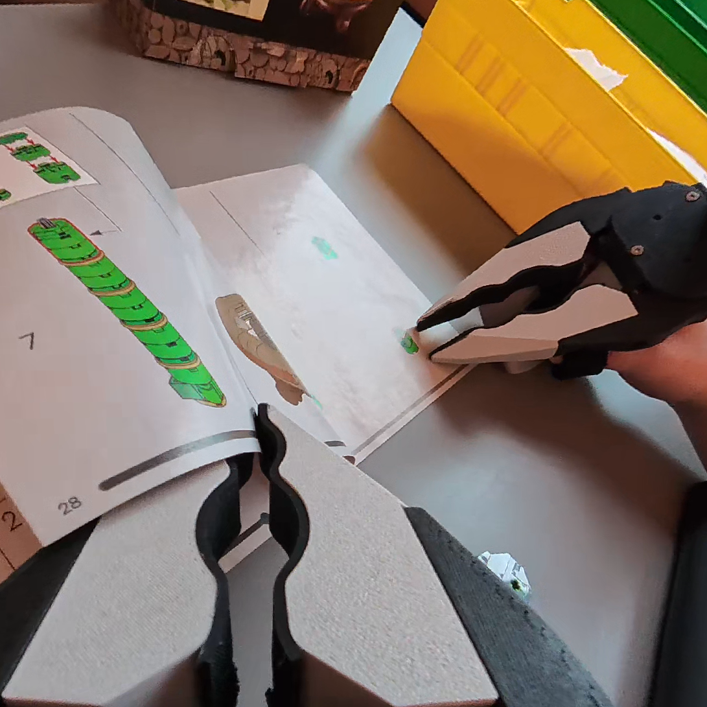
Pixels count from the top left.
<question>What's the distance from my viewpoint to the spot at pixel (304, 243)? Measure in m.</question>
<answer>Its depth is about 0.326 m.</answer>
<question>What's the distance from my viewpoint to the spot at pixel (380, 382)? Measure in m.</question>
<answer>Its depth is about 0.289 m.</answer>
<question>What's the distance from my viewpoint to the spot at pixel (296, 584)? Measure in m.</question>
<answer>Its depth is about 0.075 m.</answer>
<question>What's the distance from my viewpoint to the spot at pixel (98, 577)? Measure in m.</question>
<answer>Its depth is about 0.071 m.</answer>
